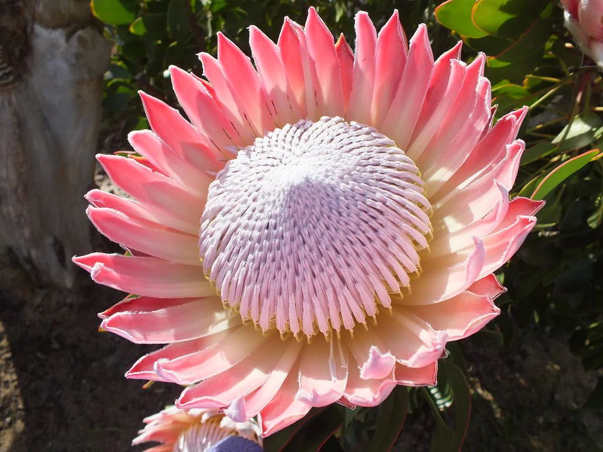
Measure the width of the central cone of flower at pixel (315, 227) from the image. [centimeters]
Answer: 9.5 centimeters.
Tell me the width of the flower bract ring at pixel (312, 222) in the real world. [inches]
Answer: 7.5 inches.
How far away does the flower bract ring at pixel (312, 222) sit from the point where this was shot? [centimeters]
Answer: 30.7 centimeters.
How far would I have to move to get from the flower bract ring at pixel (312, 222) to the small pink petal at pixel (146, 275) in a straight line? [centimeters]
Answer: 7.7 centimeters.
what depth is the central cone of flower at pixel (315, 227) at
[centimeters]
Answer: 30.6 centimeters.
